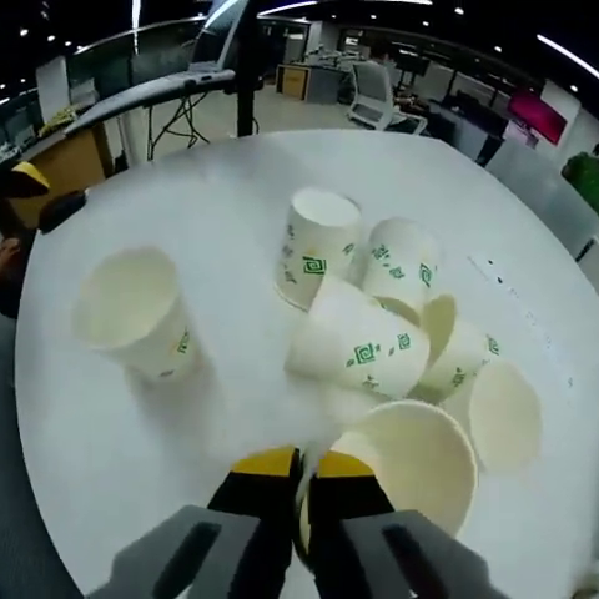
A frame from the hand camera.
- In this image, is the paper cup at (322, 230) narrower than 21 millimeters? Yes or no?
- no
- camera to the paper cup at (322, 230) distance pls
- 168 millimeters
